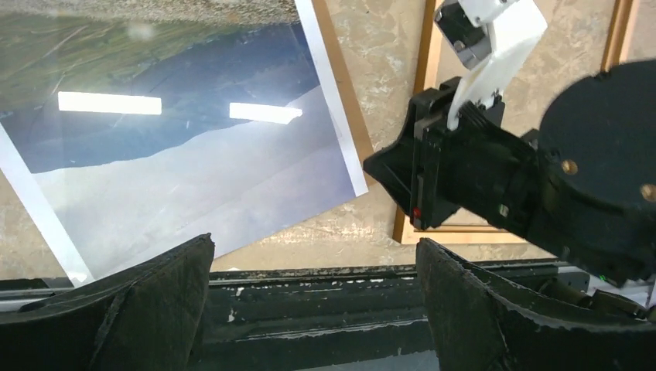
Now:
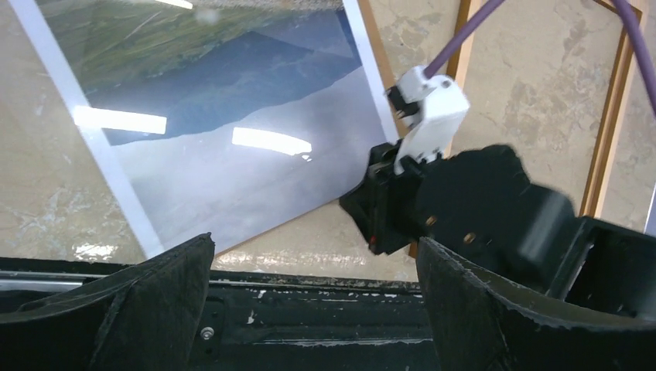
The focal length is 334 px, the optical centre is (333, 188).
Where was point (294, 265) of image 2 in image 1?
[271, 260]
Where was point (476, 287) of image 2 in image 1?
on the gripper
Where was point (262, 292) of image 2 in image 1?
[240, 290]
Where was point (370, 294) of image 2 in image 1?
[354, 281]
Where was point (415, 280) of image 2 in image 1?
[402, 262]
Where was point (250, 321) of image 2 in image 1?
[230, 319]
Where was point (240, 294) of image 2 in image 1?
[217, 293]
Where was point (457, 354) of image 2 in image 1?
on the gripper
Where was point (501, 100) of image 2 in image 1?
hidden
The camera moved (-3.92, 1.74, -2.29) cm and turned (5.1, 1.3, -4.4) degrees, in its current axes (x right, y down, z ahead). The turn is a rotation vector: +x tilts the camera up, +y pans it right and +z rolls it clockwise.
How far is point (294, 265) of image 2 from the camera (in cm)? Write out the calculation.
In image 1: (271, 260)
Lens distortion: small
Without the rotation = (271, 260) rotated by (-5.1, -1.3, 4.4) degrees = (255, 287)
Disparity in x = 255 - 294 = -39 px
Pixels from centre = 255 - 333 = -78 px
Depth = (focal length * move right - pixels from centre * move ahead) / disparity = (334 * (-3.92) - (-78) * (-2.29)) / (-39) = (-1309.28 - 178.62) / (-39) = -1487.9 / (-39) = 38.2 cm
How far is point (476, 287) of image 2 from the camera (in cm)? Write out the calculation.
In image 1: it moves with the camera, so can't triangulate
Estimated depth ~ 9.0 cm
